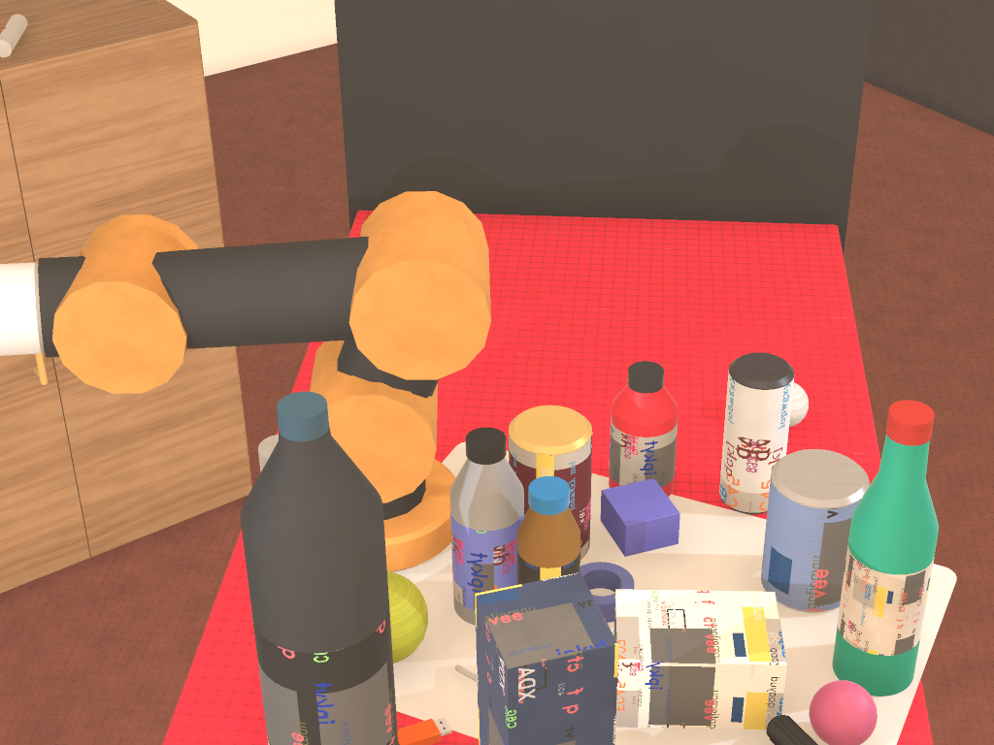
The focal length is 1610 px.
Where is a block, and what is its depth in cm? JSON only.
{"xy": [640, 517], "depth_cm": 131.0}
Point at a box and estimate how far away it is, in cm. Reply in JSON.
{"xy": [698, 659], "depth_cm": 112.3}
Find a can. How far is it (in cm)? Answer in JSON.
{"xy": [810, 528], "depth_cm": 121.0}
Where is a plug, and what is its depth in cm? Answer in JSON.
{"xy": [423, 732], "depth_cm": 114.3}
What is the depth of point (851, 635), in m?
1.164
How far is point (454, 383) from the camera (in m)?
1.544
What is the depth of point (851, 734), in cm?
111.1
